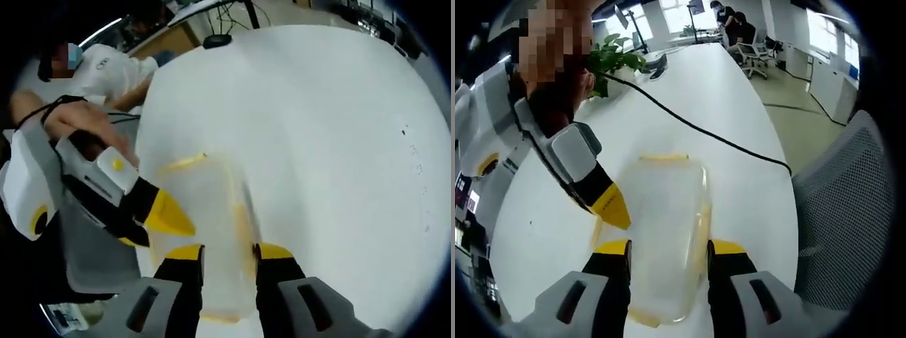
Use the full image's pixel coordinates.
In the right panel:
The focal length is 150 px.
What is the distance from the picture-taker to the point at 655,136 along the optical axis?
32.8 cm

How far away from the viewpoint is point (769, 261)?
0.139 metres

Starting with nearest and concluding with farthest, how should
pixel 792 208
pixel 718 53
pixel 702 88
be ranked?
pixel 792 208 < pixel 702 88 < pixel 718 53

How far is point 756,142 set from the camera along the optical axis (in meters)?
0.254

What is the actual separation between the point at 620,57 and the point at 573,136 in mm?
569

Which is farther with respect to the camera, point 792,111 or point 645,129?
point 792,111

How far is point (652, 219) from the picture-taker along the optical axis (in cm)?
21.6

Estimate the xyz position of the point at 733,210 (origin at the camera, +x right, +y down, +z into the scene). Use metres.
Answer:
(0.082, 0.057, 0.196)

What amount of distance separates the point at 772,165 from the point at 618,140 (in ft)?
1.134

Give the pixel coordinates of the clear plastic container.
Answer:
(666, 225)

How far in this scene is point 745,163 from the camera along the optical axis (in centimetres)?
23.4

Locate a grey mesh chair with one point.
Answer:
(850, 211)

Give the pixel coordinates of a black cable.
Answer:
[695,127]

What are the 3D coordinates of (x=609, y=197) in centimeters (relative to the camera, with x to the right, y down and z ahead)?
(-4.4, 1.8, 9.2)

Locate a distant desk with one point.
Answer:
[682, 38]

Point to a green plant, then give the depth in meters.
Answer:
[613, 60], 0.418 meters

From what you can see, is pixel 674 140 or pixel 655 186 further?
pixel 674 140

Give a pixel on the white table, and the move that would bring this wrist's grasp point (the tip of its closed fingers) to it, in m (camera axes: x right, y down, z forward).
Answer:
[737,113], offset (0.148, -0.186, 0.191)

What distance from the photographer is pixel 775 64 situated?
7.431 feet

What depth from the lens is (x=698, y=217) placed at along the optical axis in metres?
0.203

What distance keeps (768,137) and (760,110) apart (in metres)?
0.100

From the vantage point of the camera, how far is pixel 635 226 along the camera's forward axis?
0.214 metres

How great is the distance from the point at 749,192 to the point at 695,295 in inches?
6.50
